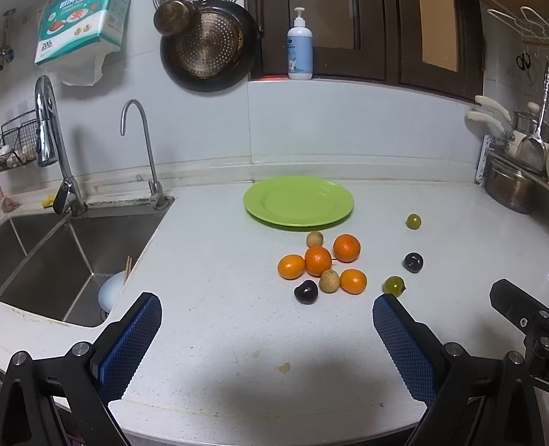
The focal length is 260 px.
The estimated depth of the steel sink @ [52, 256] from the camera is 47.0 centimeters.
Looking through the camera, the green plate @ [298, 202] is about 51.9 centimeters away.
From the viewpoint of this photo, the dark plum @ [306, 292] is 29.3 centimeters away.
